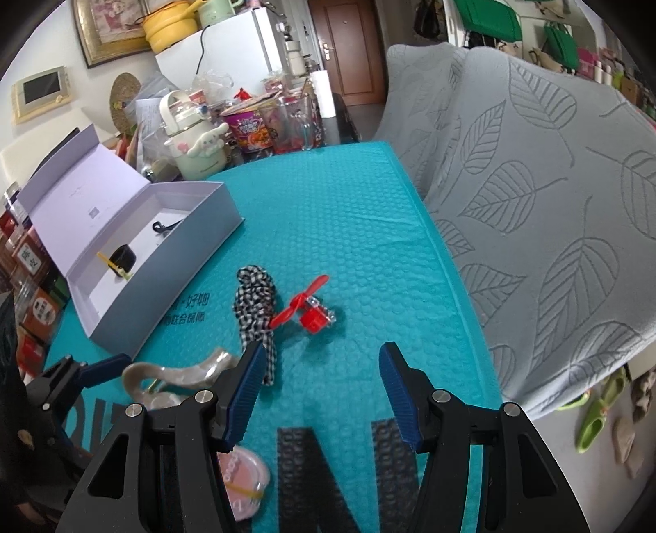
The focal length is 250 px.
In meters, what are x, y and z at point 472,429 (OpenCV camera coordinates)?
(0.049, 0.049, 0.061)

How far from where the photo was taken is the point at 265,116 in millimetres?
328

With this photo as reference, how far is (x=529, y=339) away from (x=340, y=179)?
0.970ft

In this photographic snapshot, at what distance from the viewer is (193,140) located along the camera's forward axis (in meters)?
0.350

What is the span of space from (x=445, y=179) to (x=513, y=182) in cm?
13.8

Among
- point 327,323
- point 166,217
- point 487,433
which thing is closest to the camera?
point 487,433

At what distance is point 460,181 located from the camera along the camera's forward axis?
324 mm

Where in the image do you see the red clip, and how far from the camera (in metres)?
[314,315], 0.171 metres

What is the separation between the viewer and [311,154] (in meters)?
0.342

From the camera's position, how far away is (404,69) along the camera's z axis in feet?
1.820

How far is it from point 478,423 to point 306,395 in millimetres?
116

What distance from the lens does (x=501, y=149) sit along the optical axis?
0.240 metres

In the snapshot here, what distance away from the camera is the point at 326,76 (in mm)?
468

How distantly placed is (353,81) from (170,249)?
13.052 feet

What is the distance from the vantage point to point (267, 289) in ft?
0.619

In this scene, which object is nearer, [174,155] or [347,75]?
[174,155]

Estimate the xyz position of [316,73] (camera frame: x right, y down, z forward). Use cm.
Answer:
(-1.5, -50.2, 46.3)

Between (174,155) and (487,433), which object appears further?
(174,155)

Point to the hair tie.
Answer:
[254,302]
